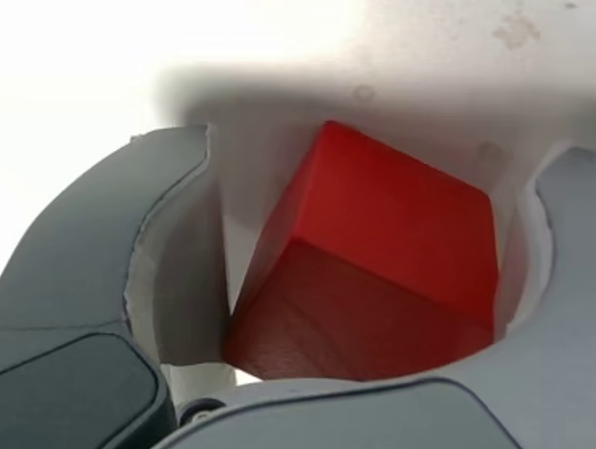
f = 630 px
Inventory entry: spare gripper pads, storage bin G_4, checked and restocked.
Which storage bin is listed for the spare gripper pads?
Bin G_4
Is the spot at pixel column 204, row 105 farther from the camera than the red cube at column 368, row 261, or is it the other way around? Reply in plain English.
Comparing the red cube at column 368, row 261 and the spot at pixel column 204, row 105, the more distant object is the spot at pixel column 204, row 105.
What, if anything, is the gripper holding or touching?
A red cube
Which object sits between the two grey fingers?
A red cube sits between the two grey fingers.
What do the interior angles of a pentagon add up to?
The interior angles of a pentagon add up to 540 degrees.
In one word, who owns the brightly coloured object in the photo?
Unknown
